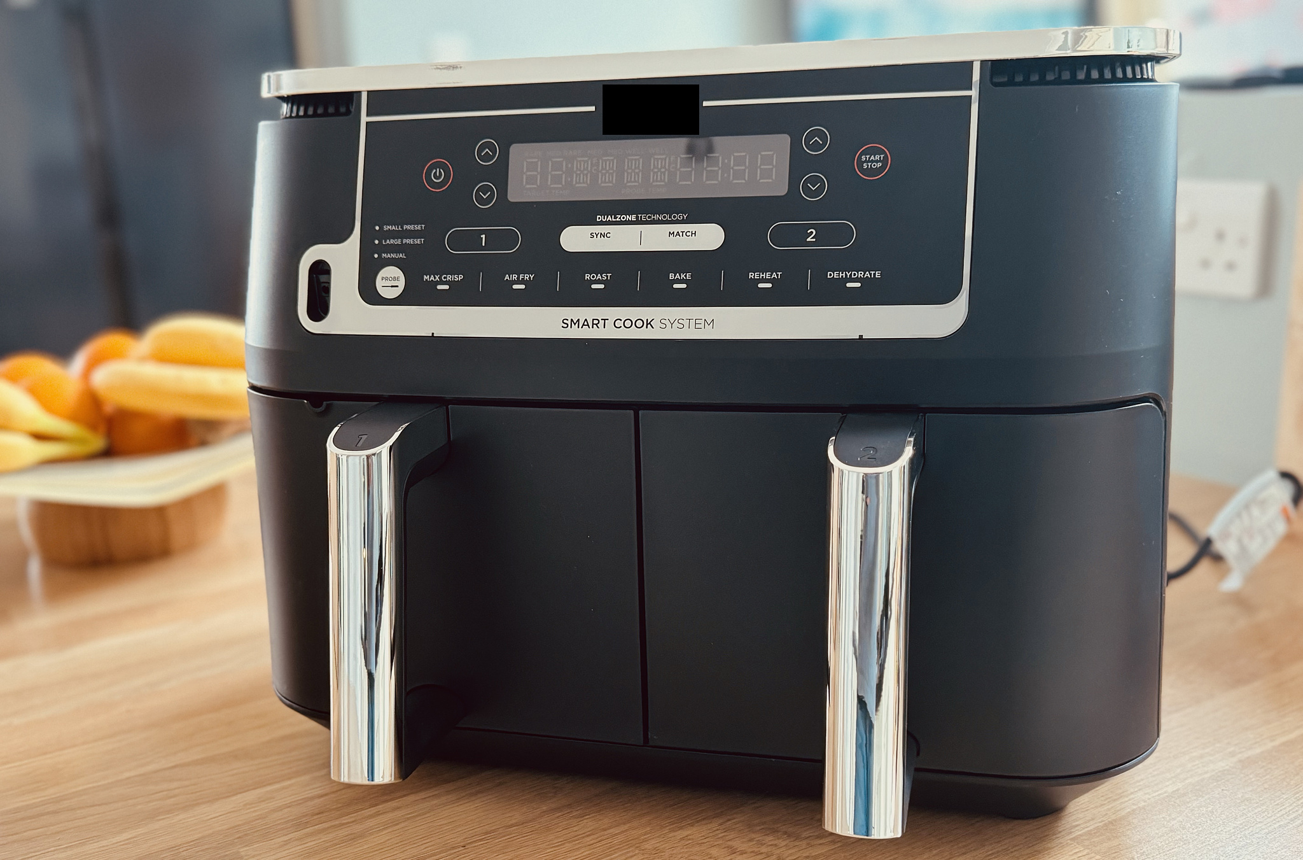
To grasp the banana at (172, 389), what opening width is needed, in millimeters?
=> ~37 millimeters
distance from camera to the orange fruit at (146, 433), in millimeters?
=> ~1352 millimeters
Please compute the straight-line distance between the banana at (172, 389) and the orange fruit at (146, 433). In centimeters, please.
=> ~6.1 centimeters
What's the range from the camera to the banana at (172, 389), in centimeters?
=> ~131.0 centimeters
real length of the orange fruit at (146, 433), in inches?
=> ~2.7 inches
